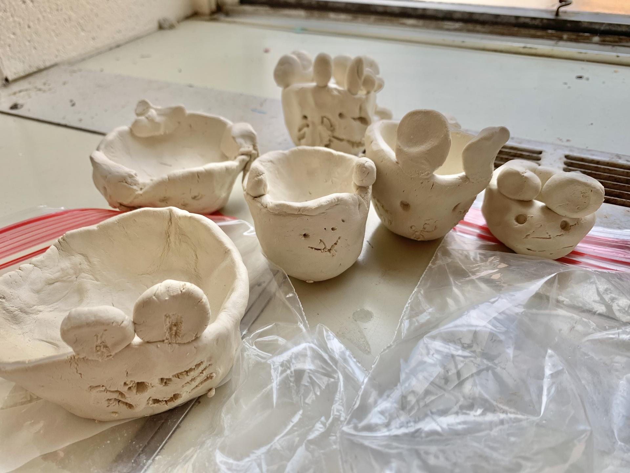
the pinch pot with scalloped rim at (310, 209) camera distance = 34.9 cm
gripper opening for the pinch pot with scalloped rim at (310, 209) = 7.2 cm
farther one between the clay ear at (171, 312) and the clay pinch pot at (172, 159) = the clay pinch pot
the clay ear at (171, 312)_width = 3.2 cm
longest side of the clay pinch pot at (172, 159) = 10.6 cm
